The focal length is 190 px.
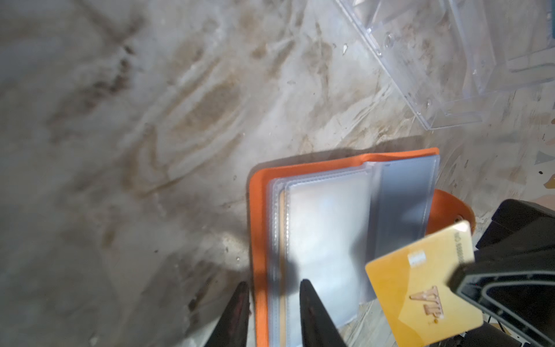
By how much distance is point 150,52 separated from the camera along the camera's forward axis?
60 mm

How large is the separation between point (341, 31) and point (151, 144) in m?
0.097

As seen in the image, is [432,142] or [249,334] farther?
[432,142]

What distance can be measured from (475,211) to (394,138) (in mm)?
244

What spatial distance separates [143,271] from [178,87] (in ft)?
0.208

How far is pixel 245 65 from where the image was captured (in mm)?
75

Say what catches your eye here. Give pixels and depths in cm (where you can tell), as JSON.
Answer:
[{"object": "gold credit card", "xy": [421, 289], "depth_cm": 11.1}, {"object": "clear acrylic tiered stand", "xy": [434, 59]}]

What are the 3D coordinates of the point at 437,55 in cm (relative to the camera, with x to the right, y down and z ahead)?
(11.7, -8.5, 13.9)

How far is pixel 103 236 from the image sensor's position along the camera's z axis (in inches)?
2.53

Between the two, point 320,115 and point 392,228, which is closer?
point 320,115

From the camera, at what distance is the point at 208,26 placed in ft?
0.219

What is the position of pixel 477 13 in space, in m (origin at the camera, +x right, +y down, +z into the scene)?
(0.161, -0.125, 0.155)

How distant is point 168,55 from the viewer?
0.063m

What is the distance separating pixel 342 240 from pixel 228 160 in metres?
0.075

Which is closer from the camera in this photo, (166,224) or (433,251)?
(166,224)

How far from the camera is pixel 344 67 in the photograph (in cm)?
10.0

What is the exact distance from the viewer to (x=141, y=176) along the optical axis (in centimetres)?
6.6

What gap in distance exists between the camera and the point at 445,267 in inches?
4.15
